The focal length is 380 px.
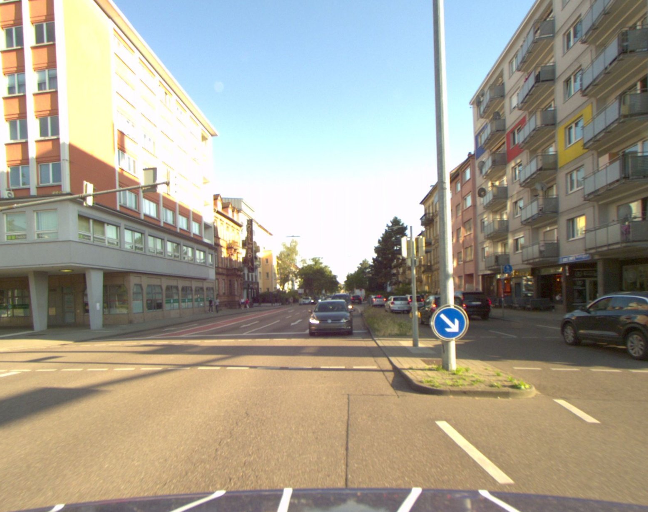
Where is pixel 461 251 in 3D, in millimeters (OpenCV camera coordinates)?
(16003, -228, 47622)

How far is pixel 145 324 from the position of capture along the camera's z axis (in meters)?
26.7

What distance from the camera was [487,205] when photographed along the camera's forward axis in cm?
3631

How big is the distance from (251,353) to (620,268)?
67.9 ft

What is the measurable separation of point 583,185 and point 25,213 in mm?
31669

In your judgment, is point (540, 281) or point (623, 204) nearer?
point (623, 204)

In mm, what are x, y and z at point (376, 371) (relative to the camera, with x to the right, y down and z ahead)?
(1099, 2595, 8367)

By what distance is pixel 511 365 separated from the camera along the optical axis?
9.03 metres

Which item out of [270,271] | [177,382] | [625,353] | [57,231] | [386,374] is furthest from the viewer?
[270,271]

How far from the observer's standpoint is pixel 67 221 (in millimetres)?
21100

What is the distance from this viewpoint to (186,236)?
36.8 metres

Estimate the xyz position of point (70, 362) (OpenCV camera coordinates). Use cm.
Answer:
(-775, 322, 1057)

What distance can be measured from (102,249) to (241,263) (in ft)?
116

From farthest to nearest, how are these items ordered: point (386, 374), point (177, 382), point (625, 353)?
1. point (625, 353)
2. point (386, 374)
3. point (177, 382)

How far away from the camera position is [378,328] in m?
16.5

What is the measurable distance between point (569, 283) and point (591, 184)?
681 cm

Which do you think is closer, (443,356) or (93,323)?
(443,356)

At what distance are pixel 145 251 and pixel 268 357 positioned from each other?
23.3m

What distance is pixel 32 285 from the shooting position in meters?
23.2

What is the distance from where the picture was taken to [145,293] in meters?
29.4

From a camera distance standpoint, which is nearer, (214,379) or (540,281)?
(214,379)

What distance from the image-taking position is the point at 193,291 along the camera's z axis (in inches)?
1556

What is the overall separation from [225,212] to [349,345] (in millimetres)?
41110
